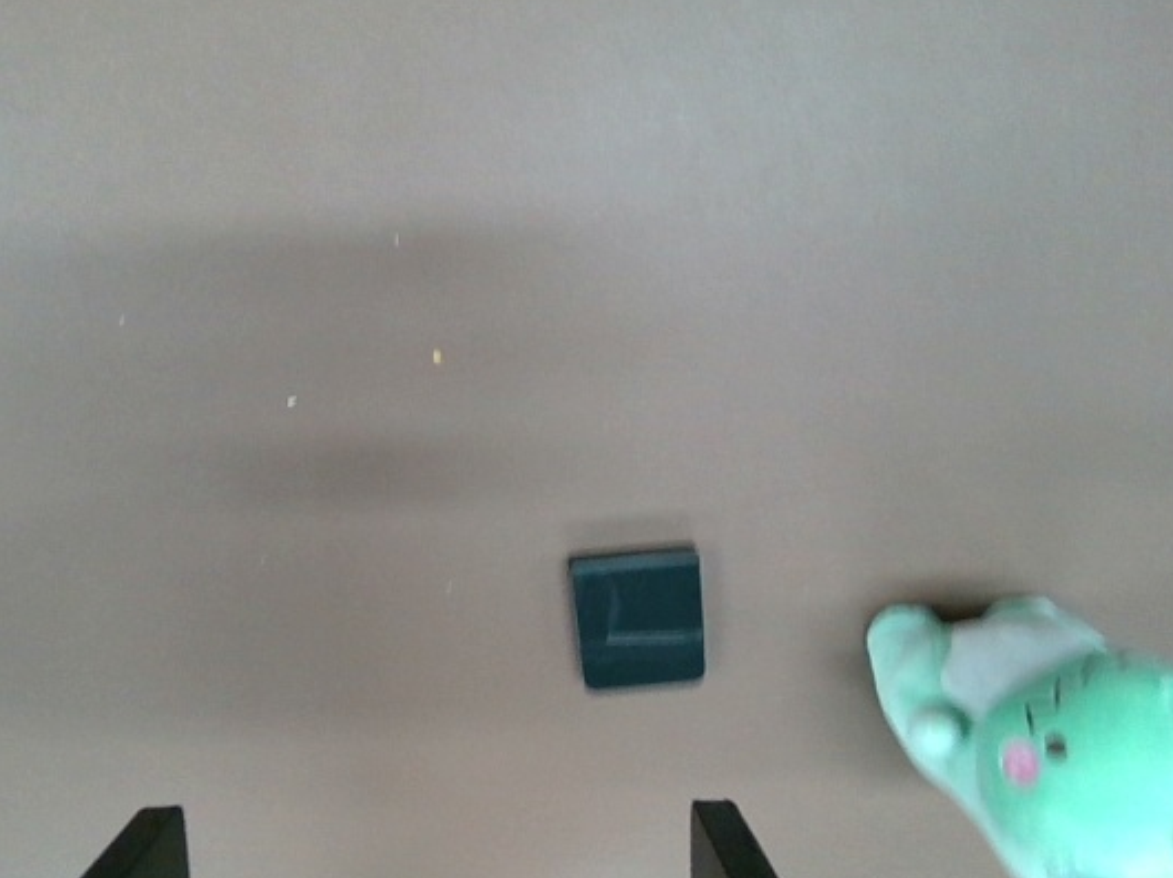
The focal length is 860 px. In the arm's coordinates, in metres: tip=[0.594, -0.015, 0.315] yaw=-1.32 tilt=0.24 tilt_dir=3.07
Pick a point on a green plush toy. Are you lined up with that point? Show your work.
Green plush toy: pixel (1054, 770)
Spot straight below the gripper: (516, 419)
Error right in the picture ~ 0.222 m
Error up in the picture ~ -0.104 m
Picture right, in the arm's axes = (cos(yaw), sin(yaw)) = (cos(-1.32), sin(-1.32)) = (0.248, -0.969)
Picture up, in the arm's axes = (-sin(yaw), cos(yaw)) = (0.969, 0.248)
Move = error right * picture right + error up * picture up = 0.222 * (0.248, -0.969) + (-0.104) * (0.969, 0.248) = (-0.046, -0.241) m
Goal = tip + move = (0.594, -0.015) + (-0.046, -0.241) = (0.548, -0.256) m
Length of the move = sqrt((-0.046)**2 + (-0.241)**2) = 0.245 m
Lined up (within 0.02 m)? 0.245 >= 0.02, so no
